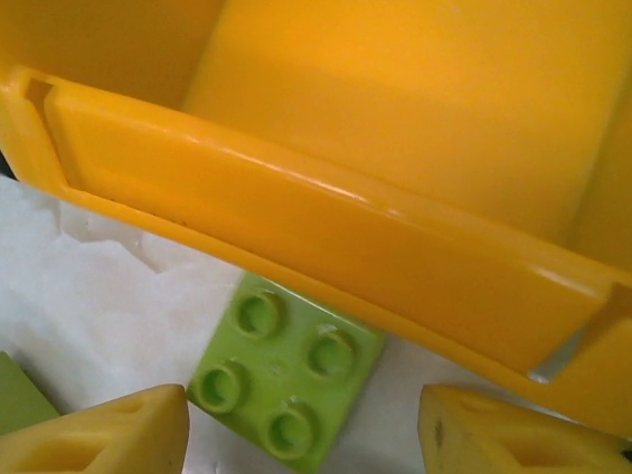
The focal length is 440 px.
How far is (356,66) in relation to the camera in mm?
108

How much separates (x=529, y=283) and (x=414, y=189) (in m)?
0.053

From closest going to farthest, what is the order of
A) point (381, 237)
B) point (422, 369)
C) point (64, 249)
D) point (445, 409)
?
point (381, 237) < point (445, 409) < point (422, 369) < point (64, 249)

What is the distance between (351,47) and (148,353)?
3.72 inches

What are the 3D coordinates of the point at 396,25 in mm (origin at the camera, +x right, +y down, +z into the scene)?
(20, -52, 108)

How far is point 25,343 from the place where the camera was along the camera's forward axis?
122 mm

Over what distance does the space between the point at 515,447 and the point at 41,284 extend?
4.91 inches

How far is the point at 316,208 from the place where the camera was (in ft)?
0.192

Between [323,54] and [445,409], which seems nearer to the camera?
[445,409]

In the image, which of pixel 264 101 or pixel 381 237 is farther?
pixel 264 101

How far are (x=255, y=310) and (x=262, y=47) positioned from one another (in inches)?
2.67

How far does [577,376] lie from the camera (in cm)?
5.7

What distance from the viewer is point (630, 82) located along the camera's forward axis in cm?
9.5

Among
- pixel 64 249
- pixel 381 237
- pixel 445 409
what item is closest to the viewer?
pixel 381 237

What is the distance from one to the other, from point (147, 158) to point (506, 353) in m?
0.059

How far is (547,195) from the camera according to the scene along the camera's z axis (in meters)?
0.096

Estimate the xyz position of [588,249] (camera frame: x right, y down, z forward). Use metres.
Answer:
(0.050, 0.002, 0.082)

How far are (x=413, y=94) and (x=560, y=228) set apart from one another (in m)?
0.044

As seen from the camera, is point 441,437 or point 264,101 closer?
point 441,437

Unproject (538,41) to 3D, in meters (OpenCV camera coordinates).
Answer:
(0.050, -0.044, 0.101)

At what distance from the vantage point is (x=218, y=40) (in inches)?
4.55

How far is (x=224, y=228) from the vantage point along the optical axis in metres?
0.070

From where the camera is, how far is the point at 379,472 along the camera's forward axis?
0.100 m
